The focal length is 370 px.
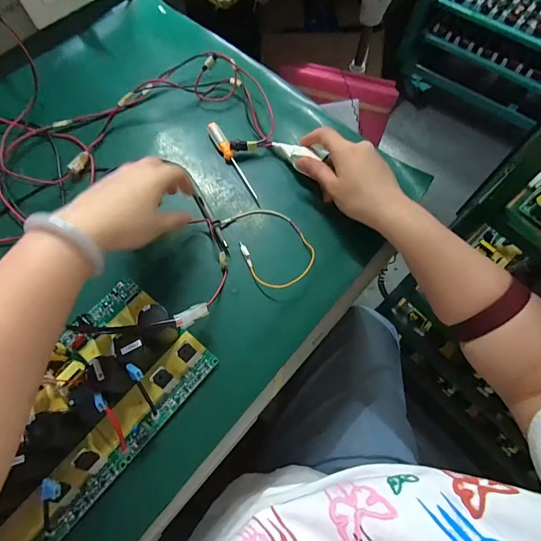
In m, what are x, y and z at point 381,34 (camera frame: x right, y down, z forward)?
(0.339, -0.722, 1.127)

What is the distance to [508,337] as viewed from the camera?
34.8cm

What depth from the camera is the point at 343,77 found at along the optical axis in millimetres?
843

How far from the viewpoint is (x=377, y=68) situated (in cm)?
119.9

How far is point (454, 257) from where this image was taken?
13.98 inches

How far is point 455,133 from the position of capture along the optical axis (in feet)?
4.645

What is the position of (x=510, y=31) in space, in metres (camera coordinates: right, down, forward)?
(0.692, -0.691, 1.076)

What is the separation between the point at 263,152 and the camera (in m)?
0.482

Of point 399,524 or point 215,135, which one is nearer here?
point 399,524

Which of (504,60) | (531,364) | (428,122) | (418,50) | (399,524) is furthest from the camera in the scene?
(428,122)

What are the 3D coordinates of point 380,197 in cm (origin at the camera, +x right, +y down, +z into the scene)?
(11.4, -7.6, 38.6)

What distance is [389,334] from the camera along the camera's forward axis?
0.719 meters

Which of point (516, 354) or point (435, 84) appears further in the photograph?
point (435, 84)

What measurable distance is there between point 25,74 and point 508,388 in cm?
68.3

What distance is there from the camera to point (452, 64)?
1288 mm

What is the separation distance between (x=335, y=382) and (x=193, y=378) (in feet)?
0.919

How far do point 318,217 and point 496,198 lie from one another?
0.192 m

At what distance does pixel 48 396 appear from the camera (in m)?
0.356

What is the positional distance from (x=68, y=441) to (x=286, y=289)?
0.834 ft

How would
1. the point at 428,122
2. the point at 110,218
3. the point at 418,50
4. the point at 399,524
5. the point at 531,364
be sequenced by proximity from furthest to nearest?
1. the point at 428,122
2. the point at 418,50
3. the point at 531,364
4. the point at 110,218
5. the point at 399,524

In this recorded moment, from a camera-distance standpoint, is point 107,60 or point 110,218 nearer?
point 110,218

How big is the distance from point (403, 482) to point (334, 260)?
8.88 inches

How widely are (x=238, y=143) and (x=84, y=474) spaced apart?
1.257 feet
